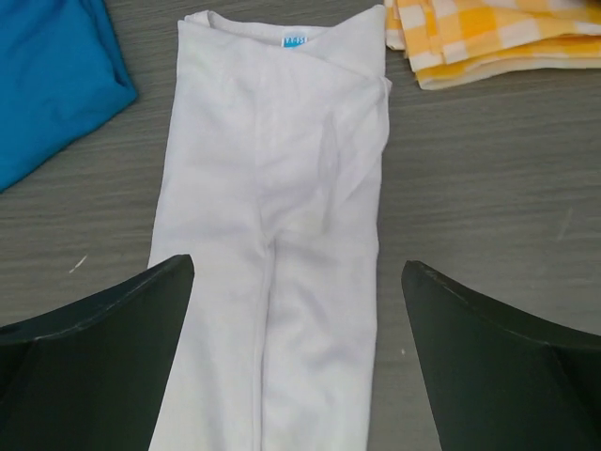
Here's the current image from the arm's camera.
camera to point (574, 147) distance pls
Looking through the camera, point (574, 147) is about 30.1 cm away.
camera to point (508, 365) distance pls
Looking through the camera, point (508, 365) is about 7.4 cm away.
camera to point (585, 346) distance pls
Looking through the camera, point (585, 346) is about 6.3 cm away.
camera to point (459, 312) distance pls
Looking through the camera, point (459, 312) is about 9.6 cm away.
camera to point (2, 304) distance pls
Looking through the camera, point (2, 304) is about 35.6 cm away.
camera to point (529, 31) distance pls
Looking through the camera, point (529, 31) is about 28.3 cm away.
How far is point (408, 303) from me, looking through this camera?
The camera is separated from point (408, 303) by 14.2 cm.
How far apart, point to point, are point (508, 365) and point (574, 147)?
From point (508, 365) to point (574, 147) it is 30.6 cm.
